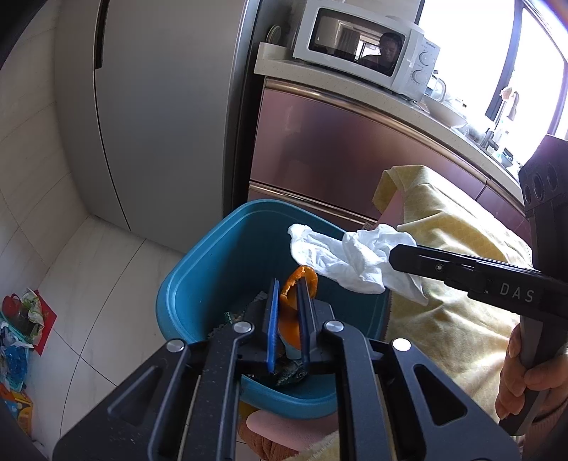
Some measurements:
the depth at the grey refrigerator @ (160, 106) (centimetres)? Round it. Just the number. 43
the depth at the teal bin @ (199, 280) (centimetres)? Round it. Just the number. 21
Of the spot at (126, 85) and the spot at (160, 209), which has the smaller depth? spot at (126, 85)
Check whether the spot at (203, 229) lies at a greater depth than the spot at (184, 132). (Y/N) Y
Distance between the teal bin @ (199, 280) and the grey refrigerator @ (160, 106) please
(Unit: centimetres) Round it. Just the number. 48
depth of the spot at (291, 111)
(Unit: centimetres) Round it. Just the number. 49
